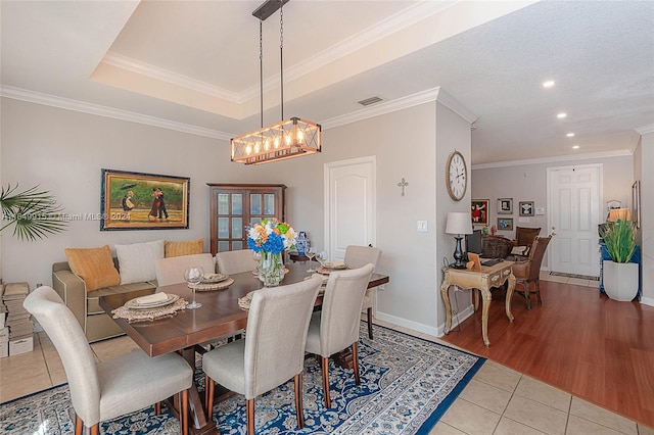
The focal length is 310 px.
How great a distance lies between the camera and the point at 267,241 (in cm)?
225

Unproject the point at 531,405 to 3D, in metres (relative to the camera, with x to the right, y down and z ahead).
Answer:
(1.43, 1.32, 2.17)

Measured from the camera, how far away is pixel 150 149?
4.20 meters

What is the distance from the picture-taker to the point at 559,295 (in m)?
5.09

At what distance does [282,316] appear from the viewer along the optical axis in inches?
66.1

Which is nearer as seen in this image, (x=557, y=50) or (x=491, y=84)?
(x=557, y=50)

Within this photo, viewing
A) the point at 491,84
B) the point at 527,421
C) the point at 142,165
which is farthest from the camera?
the point at 142,165

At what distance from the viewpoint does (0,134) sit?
3.20 m

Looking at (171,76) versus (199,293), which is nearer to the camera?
(199,293)

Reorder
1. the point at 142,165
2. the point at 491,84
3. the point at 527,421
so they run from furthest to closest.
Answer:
1. the point at 142,165
2. the point at 491,84
3. the point at 527,421

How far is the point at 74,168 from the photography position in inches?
143

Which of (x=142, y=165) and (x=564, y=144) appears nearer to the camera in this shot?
(x=142, y=165)

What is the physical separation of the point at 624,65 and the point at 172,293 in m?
4.25

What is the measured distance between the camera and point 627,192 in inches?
237

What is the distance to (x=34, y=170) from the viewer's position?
3379 millimetres

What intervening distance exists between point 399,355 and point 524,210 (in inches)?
237

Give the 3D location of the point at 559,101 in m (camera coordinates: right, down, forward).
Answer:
(2.71, -1.35, 3.62)

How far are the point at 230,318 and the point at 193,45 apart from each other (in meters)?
2.59

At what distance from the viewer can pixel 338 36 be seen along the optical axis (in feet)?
9.26

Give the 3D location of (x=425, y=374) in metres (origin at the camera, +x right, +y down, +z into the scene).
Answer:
(0.81, 1.30, 2.56)

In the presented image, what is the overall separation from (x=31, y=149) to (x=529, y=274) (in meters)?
6.34

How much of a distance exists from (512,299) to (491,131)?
8.70 ft

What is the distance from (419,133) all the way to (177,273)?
2.83 metres
